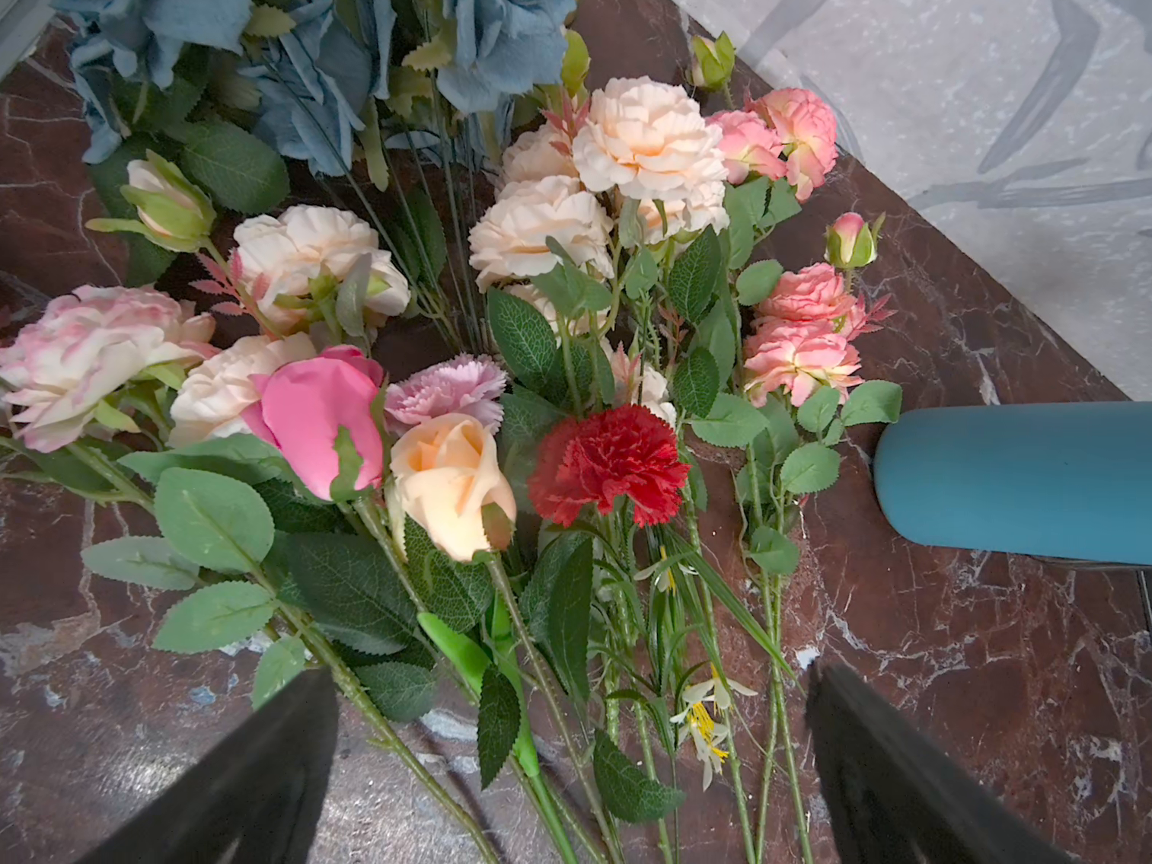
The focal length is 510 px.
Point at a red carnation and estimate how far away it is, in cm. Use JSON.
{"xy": [608, 456], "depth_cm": 22.2}
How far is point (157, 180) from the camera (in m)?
0.21
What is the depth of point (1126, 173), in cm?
38.9
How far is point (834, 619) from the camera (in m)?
0.38
